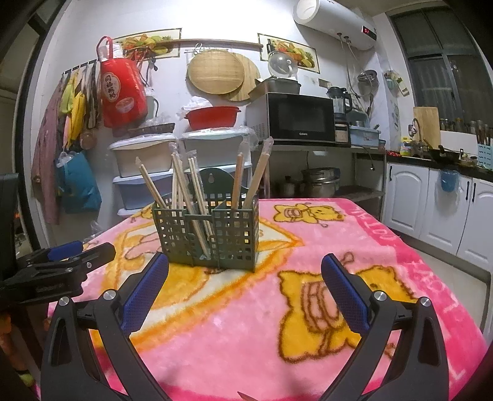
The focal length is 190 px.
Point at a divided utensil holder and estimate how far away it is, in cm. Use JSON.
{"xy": [233, 241], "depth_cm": 28.5}
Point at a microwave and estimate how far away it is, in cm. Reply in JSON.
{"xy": [288, 117], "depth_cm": 88.6}
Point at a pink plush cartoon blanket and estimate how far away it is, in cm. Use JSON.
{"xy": [267, 333], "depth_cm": 17.0}
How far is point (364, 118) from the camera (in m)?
1.275
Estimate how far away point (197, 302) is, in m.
0.225
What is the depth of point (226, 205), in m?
0.340
